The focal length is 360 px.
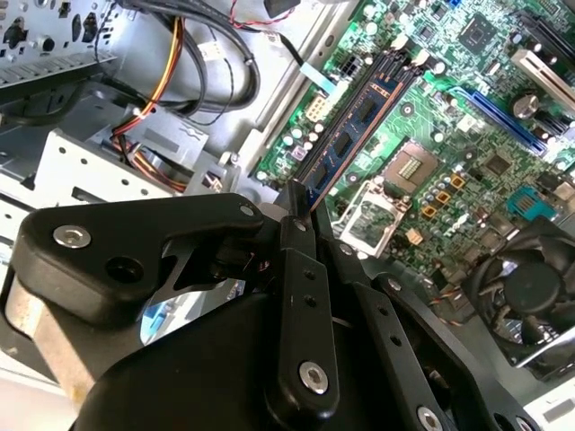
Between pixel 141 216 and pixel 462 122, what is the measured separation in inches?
11.79

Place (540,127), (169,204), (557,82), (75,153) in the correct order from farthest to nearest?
(540,127), (557,82), (75,153), (169,204)

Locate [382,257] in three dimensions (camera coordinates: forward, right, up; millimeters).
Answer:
(375, 101, -45)

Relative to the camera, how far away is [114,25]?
0.878 ft

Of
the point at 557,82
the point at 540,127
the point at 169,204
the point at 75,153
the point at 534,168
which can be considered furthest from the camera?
the point at 534,168

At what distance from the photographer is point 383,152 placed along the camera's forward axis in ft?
1.043

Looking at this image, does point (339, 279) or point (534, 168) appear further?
point (534, 168)

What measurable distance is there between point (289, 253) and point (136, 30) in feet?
0.881

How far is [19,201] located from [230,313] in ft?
0.527

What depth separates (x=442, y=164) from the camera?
0.324m

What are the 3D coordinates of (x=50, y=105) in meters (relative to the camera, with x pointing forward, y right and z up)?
(0.208, -0.139, 0.065)

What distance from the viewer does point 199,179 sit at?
276 mm

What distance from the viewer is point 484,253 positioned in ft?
1.188

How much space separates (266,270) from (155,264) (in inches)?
1.49

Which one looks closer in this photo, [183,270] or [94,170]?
[183,270]

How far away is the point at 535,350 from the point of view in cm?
24.5

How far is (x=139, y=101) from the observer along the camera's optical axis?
0.830ft

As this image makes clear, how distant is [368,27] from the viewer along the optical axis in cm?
26.7

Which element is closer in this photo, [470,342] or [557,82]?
[557,82]

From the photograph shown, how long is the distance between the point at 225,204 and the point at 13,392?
614 mm

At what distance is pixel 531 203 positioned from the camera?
0.329 m

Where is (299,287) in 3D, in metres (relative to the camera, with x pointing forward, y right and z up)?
(0.084, 0.003, -0.017)

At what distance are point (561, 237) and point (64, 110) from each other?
355 mm
